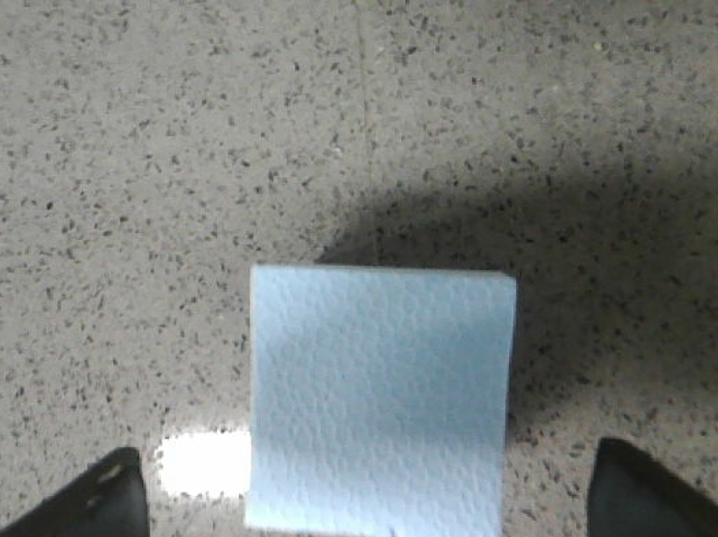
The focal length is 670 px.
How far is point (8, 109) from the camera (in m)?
0.23
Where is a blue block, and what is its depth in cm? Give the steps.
Location: (380, 364)
Edge pixels: (253, 402), (505, 412)
Size in pixels = √((505 − 253)² + (412 − 402)²) = 252 px
Physical size ≈ 5.7 cm
Distance from the camera = focal length × physical size ÷ size in pixels = 670 × 5.7 ÷ 252 = 15.2 cm
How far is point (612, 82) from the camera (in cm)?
19.6
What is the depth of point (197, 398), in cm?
22.2
